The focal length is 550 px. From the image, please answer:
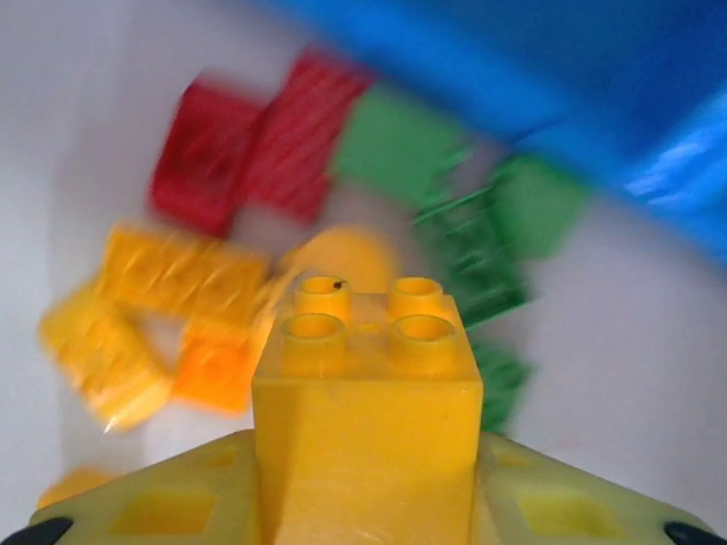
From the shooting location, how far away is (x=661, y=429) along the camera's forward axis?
0.235 m

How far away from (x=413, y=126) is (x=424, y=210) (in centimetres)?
3.1

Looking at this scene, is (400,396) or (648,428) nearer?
(400,396)

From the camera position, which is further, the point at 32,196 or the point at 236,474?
the point at 32,196

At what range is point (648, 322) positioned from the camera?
9.15 inches

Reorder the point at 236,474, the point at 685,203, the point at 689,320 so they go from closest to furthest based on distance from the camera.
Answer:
the point at 236,474 → the point at 685,203 → the point at 689,320

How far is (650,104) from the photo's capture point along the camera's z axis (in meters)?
0.199

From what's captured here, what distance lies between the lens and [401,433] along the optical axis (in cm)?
7.8

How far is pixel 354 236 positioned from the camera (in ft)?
0.666

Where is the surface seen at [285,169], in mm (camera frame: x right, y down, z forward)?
(-30, -40, 214)

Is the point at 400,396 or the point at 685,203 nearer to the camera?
the point at 400,396

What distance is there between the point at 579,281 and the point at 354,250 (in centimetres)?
10.0

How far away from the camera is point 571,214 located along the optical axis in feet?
0.657

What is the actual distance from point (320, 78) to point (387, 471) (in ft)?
0.551

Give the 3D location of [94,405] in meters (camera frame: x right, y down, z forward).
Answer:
(-0.110, 0.054, 0.223)

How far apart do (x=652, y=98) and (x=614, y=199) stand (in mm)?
43

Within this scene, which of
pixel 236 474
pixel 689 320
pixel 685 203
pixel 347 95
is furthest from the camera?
pixel 689 320

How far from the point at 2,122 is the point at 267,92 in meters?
0.119

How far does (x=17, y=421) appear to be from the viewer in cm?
24.5

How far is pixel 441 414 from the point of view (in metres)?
0.077

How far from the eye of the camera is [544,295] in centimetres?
23.3

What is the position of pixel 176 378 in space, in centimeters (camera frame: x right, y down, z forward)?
(-7.4, 4.2, 21.8)

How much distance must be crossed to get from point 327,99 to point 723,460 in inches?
8.82
